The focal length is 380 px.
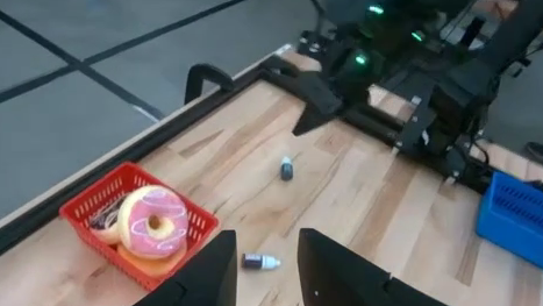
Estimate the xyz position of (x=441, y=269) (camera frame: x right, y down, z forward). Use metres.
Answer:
(0.242, 0.168, 0.551)

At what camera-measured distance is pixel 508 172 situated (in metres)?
0.77

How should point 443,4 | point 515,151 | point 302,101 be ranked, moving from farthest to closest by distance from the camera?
1. point 515,151
2. point 302,101
3. point 443,4

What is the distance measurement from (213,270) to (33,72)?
2.39 m

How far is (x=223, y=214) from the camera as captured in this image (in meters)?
0.53

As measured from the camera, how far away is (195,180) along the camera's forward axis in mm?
564

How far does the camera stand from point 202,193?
0.55 m

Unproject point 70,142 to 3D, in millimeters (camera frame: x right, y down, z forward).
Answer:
(-944, -50, 1689)

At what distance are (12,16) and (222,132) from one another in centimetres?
255.0

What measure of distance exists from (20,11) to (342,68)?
2837 millimetres

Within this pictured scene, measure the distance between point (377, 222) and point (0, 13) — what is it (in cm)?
288.3

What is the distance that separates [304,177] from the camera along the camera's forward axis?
2.057 feet

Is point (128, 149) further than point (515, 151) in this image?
No

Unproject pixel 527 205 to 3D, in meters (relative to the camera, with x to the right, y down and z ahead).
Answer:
(0.420, 0.088, 0.652)

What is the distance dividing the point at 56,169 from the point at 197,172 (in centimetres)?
126.9

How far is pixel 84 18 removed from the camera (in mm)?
2610

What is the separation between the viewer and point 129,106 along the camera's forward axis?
2.00 m

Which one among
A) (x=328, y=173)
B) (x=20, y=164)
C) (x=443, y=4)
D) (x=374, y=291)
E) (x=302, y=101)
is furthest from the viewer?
(x=20, y=164)

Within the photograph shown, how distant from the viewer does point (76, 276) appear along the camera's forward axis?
0.41 metres

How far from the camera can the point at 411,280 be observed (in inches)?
20.56

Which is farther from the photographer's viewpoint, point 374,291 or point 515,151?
point 515,151

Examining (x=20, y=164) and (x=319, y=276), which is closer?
(x=319, y=276)

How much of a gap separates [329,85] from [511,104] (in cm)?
296.4
